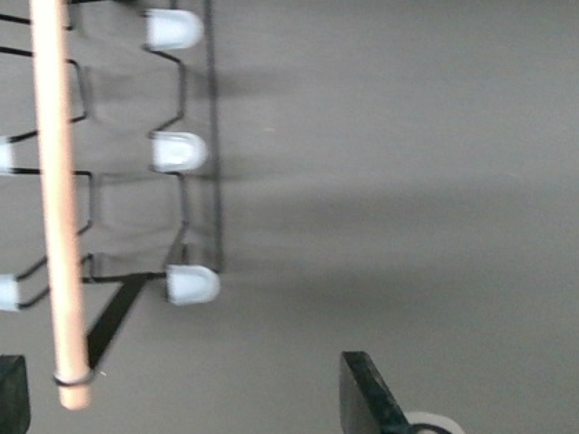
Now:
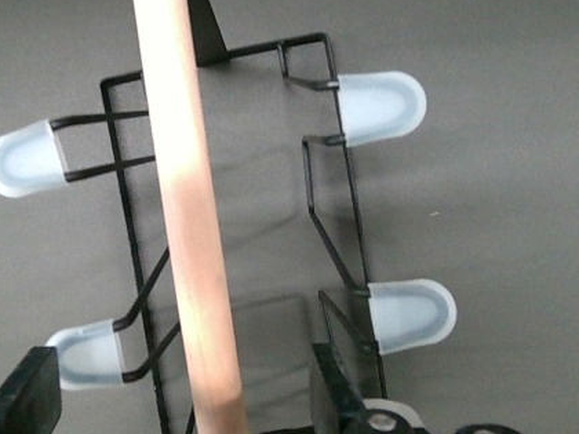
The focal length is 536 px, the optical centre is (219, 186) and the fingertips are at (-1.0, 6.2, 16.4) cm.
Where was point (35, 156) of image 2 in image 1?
out of view
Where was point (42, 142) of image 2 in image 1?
out of view
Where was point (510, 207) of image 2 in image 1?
[323, 130]
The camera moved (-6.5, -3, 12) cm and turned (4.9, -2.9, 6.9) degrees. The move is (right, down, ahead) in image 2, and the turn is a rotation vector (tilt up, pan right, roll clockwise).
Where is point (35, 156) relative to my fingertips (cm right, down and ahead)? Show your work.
Match in image 1: out of view, so can't triangulate
Depth by eye: about 15.4 cm
Right of the camera = (x - centre x) * depth / focal length = (35 - 219) * 15.4 / 536 = -5.3 cm
Down from the camera = (y - centre y) * depth / focal length = (156 - 186) * 15.4 / 536 = -0.9 cm
Offset = (right, down, depth) - fingertips = (-5.3, -0.9, 15.4) - (-1.0, 6.2, 16.4) = (-4.3, -7.1, -1.0) cm
Would the fingertips close on that exact spot? no
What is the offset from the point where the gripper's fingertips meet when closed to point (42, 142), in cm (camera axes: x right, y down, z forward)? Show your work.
Match in image 1: out of view, so can't triangulate
Depth by eye: about 15.4 cm
Right of the camera = (x - centre x) * depth / focal length = (42 - 219) * 15.4 / 536 = -5.1 cm
Down from the camera = (y - centre y) * depth / focal length = (142 - 186) * 15.4 / 536 = -1.3 cm
Offset = (right, down, depth) - fingertips = (-5.1, -1.3, 15.4) - (-1.0, 6.2, 16.4) = (-4.1, -7.5, -1.0) cm
Would the fingertips close on that exact spot? no
